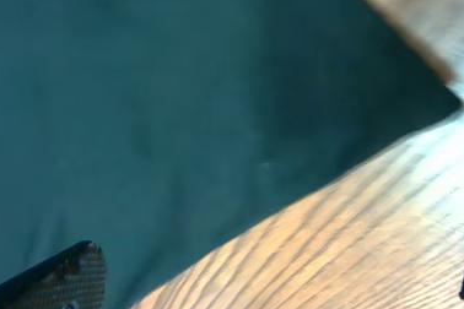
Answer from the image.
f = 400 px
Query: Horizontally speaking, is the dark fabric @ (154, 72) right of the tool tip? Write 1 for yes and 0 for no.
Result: 0
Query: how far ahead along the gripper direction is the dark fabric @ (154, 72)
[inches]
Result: 3.8 inches
